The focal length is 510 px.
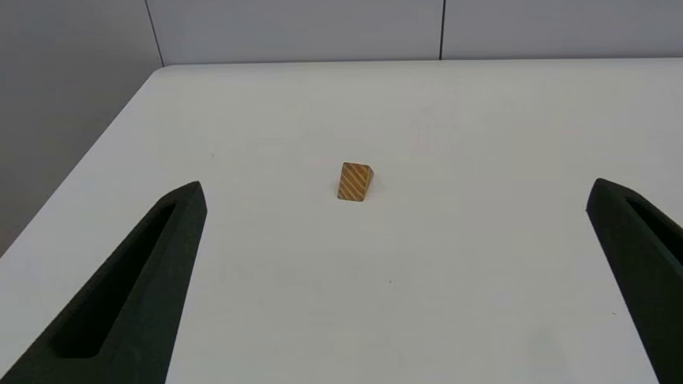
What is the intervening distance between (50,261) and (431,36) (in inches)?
21.20

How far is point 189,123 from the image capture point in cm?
60.4

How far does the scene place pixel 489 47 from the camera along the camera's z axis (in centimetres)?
71.8

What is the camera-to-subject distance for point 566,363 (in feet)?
1.042

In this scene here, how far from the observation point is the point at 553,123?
568 mm

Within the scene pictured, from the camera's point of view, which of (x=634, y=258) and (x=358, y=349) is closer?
(x=634, y=258)

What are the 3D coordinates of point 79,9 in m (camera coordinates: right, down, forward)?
(-0.351, -0.245, 0.711)

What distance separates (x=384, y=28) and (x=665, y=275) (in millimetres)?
663

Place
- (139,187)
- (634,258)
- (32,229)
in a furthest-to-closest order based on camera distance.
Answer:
(139,187) → (32,229) → (634,258)

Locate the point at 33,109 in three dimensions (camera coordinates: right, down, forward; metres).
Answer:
(-0.470, -0.126, 0.807)

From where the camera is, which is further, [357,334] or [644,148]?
[644,148]

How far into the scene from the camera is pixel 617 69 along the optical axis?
2.229ft

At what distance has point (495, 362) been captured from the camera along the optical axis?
0.322 meters

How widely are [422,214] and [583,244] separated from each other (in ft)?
0.442

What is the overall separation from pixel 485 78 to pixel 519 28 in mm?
99

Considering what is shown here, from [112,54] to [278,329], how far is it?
0.564m

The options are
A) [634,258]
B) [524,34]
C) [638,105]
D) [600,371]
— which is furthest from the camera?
[524,34]

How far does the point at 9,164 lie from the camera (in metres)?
0.873

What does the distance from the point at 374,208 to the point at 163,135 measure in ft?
0.897

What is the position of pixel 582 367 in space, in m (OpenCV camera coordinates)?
(0.156, 0.113, 0.315)

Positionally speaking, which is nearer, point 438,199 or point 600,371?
point 600,371

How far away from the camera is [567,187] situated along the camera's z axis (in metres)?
0.470

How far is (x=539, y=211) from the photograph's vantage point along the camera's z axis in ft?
1.456
